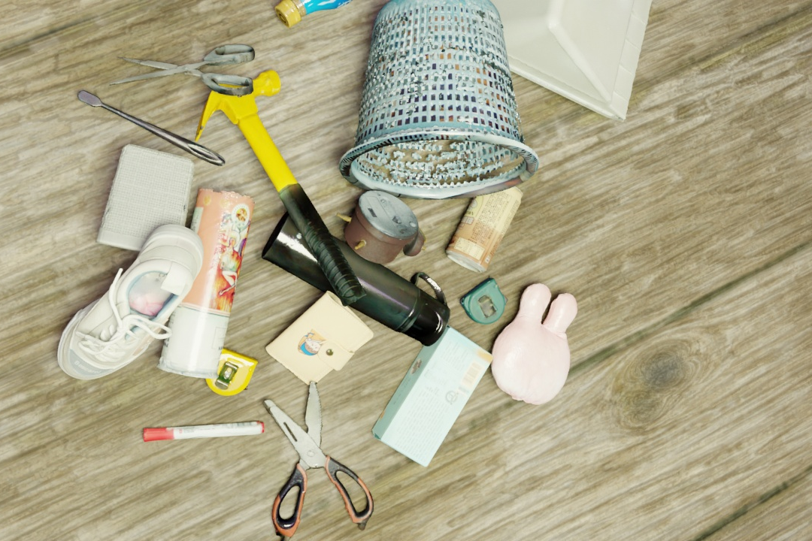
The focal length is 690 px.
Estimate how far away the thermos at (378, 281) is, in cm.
86.9
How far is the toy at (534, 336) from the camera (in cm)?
93.1
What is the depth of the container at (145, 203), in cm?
78.8
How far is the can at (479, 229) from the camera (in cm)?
90.0
